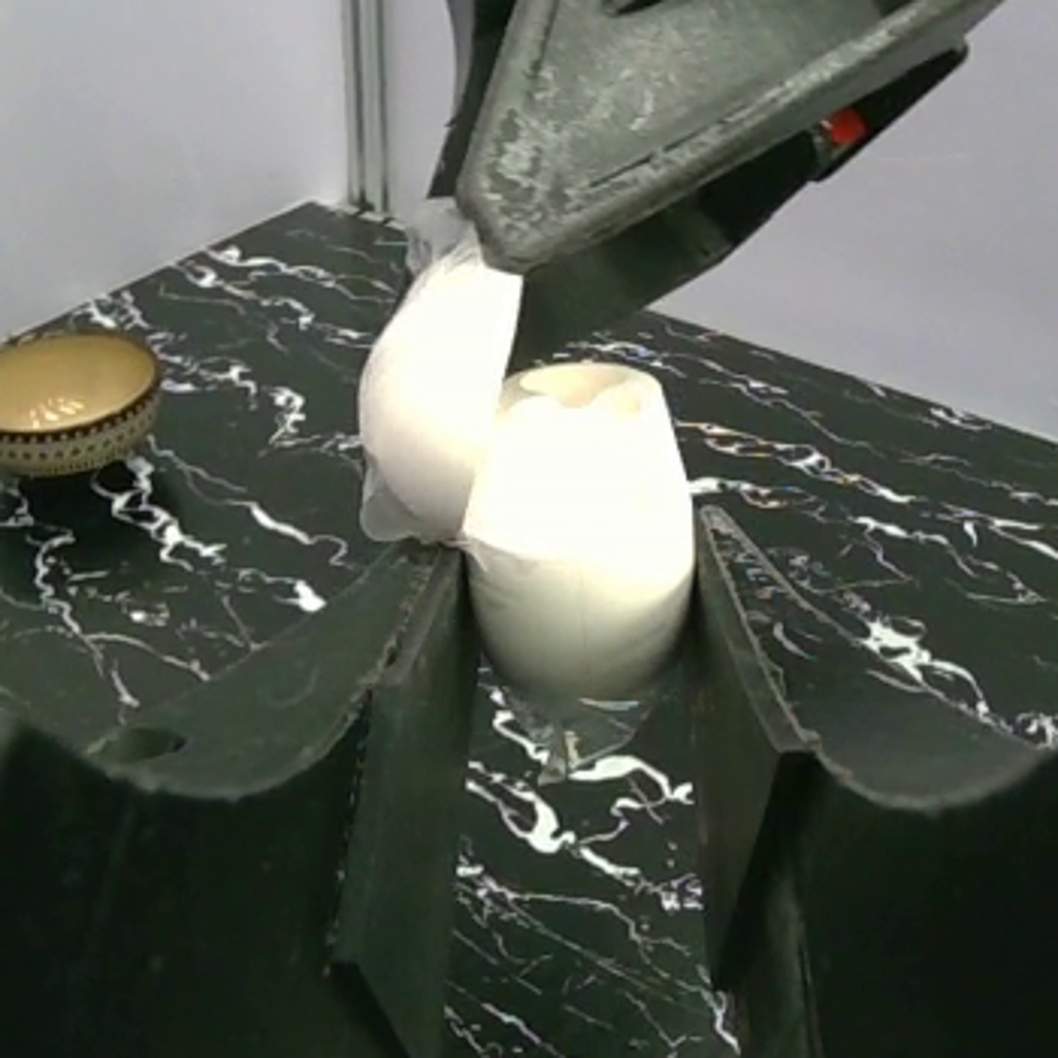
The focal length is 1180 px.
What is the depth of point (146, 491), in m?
0.676
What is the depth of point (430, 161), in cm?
104.4
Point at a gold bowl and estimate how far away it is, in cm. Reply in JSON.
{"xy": [61, 403], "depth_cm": 68.0}
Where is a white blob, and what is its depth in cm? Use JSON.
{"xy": [578, 539], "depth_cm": 11.8}
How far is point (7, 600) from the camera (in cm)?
59.3
